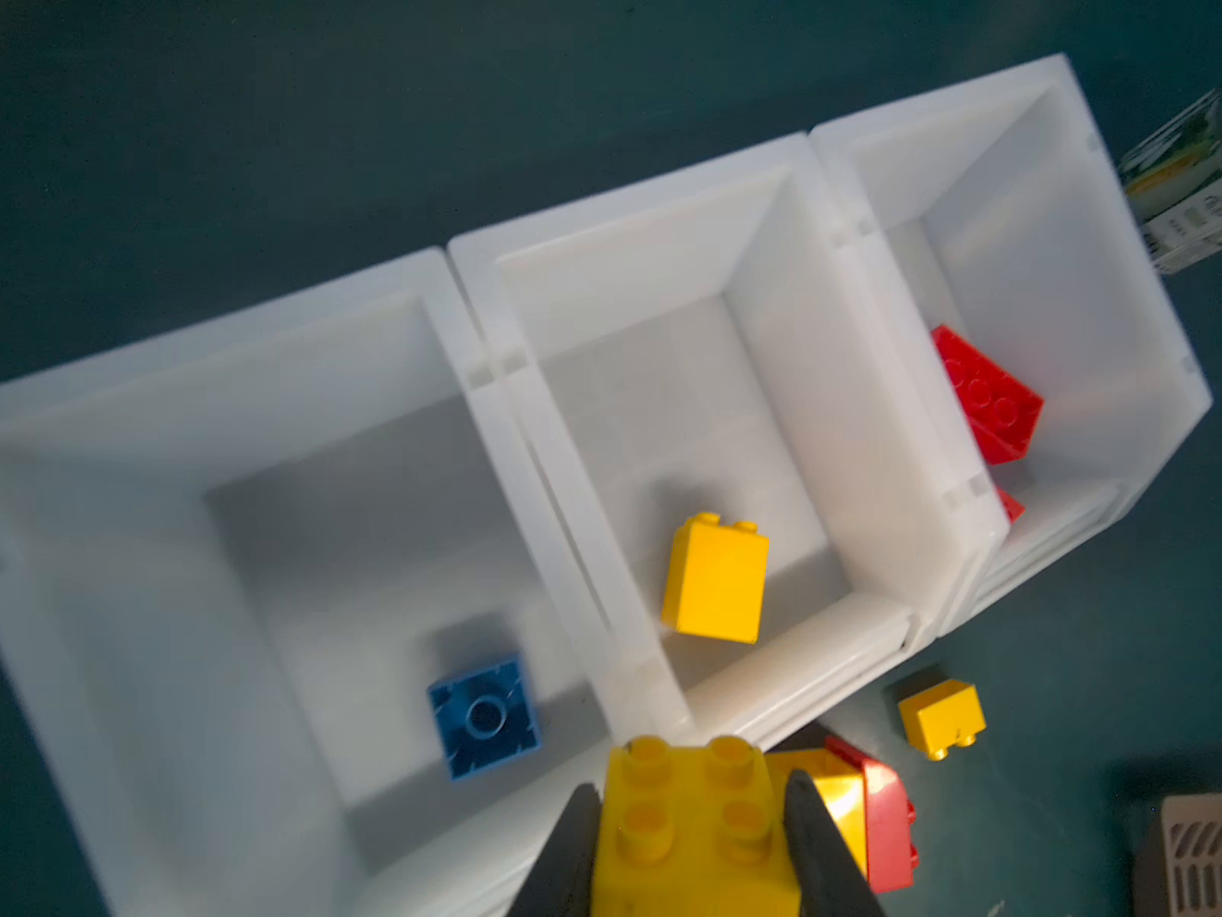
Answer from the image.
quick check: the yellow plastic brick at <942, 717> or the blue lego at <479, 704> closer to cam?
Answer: The blue lego is closer.
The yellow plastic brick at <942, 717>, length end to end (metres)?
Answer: 0.04 metres.
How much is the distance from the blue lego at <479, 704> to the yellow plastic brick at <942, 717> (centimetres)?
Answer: That's roughly 20 centimetres.
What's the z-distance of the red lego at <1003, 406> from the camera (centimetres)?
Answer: The depth is 24 centimetres.
